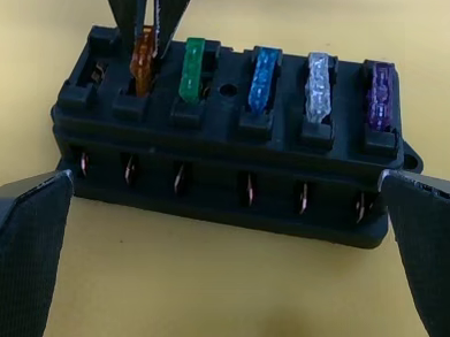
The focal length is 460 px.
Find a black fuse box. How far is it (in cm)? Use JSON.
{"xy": [213, 161], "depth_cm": 11.9}
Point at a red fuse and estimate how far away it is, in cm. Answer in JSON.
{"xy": [142, 64], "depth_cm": 12.0}
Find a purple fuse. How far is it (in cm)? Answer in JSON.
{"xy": [380, 119], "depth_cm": 11.3}
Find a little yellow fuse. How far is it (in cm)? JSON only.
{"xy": [190, 82], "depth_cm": 11.8}
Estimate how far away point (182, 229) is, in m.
0.129
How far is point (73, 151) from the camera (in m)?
0.128
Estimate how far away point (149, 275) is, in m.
0.121
